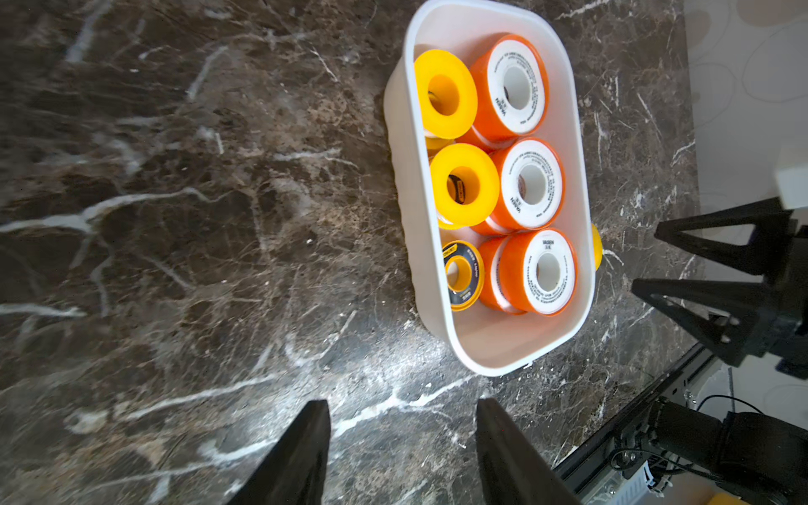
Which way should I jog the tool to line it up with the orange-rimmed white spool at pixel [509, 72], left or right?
right
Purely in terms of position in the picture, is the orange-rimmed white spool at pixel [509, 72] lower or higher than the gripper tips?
higher
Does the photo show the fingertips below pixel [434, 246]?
yes
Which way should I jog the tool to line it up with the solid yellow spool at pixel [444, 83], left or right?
right
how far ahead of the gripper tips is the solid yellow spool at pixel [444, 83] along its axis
179 millimeters
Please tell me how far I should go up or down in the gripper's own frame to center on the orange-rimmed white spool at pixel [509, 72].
up: 106 millimeters
